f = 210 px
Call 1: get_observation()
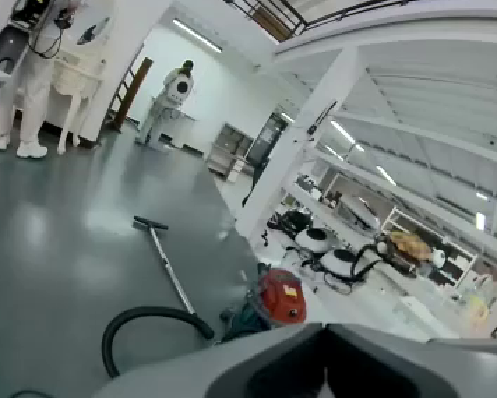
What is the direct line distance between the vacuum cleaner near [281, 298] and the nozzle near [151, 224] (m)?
1.21

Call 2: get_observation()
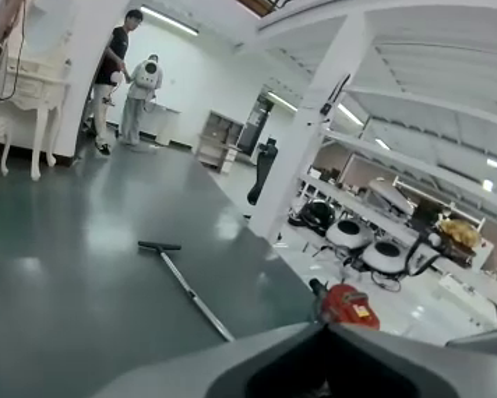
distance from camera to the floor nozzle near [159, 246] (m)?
1.35

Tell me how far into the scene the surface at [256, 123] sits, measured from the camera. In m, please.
5.35

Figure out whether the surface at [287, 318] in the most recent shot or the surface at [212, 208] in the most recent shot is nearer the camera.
surface at [287, 318] in the most recent shot

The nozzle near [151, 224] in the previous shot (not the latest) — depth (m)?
1.65

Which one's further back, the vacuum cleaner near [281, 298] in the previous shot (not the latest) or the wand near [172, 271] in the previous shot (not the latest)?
wand

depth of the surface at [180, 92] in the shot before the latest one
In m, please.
3.45

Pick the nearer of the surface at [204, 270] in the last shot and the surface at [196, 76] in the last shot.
surface at [204, 270] in the last shot

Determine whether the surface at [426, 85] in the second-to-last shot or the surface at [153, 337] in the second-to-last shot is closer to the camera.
surface at [153, 337] in the second-to-last shot

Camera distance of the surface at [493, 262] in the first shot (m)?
0.68

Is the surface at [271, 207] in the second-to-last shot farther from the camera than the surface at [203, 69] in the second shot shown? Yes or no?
no

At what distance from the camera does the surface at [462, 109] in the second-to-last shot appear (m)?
1.50

